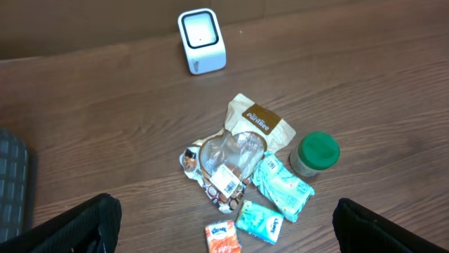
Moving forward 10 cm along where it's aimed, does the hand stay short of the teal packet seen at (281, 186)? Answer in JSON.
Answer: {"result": true}
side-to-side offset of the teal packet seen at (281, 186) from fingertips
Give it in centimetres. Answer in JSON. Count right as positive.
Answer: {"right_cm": 11}
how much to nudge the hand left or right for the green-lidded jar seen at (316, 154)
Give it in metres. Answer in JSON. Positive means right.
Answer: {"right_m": 0.16}
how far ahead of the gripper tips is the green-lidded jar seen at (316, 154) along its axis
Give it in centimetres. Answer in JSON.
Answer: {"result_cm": 26}
